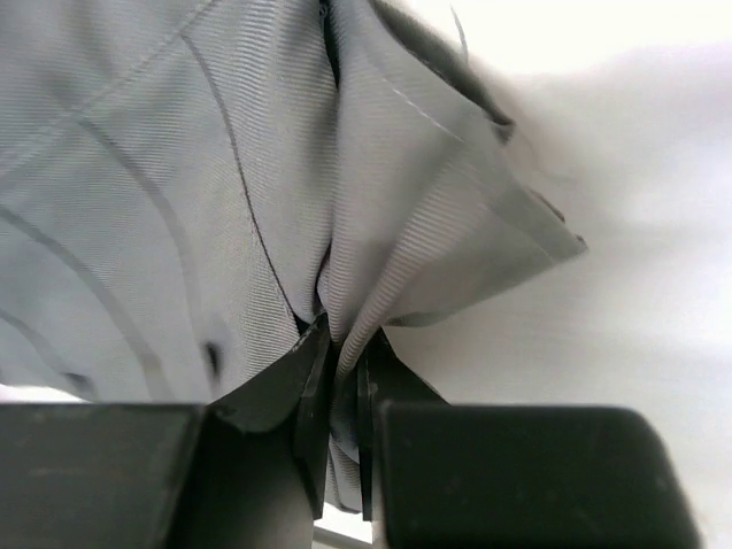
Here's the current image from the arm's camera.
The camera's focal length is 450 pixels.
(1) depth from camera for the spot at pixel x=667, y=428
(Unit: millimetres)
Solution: The spot at pixel x=667, y=428 sits about 146 millimeters away.
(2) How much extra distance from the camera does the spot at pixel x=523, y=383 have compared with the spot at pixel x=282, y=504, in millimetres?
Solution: Estimated 95 millimeters.
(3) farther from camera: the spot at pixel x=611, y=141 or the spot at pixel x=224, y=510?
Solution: The spot at pixel x=611, y=141 is the more distant one.
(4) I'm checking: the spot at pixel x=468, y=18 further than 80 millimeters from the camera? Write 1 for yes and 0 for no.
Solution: 1
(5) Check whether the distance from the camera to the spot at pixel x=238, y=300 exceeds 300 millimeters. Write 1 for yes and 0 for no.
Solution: 0
